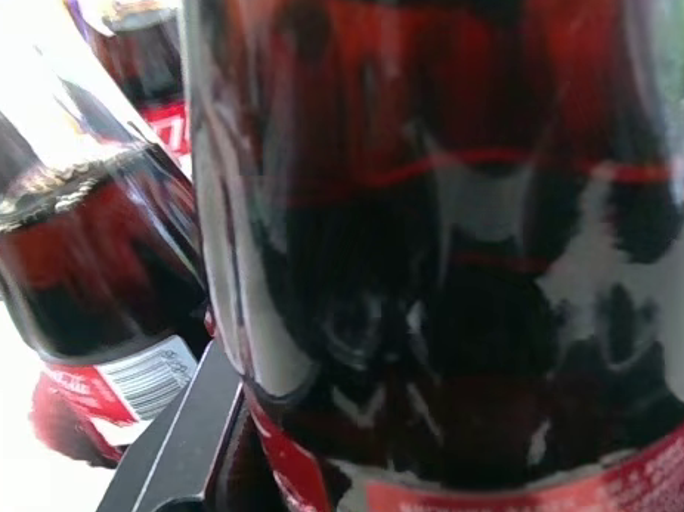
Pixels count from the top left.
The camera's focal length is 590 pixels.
In this photo, of the spot at (96, 365) and the spot at (256, 447), the more distant one is the spot at (96, 365).
Along the camera's viewing axis, the spot at (59, 357) is 4.8 inches out.
The distance from the camera to the spot at (151, 146) is 5.0 inches.
The spot at (113, 198) and the spot at (59, 357) sit about 1.4 inches from each other.
As for the spot at (278, 472) and the spot at (104, 199), the farther away is the spot at (104, 199).
The spot at (113, 198) lies at roughly 4.7 inches from the camera.
Taking depth into account, the spot at (96, 365) and the spot at (151, 146) are 1.9 inches apart.
The distance separating the spot at (278, 472) and the spot at (104, 199) is roughly 3.0 inches.
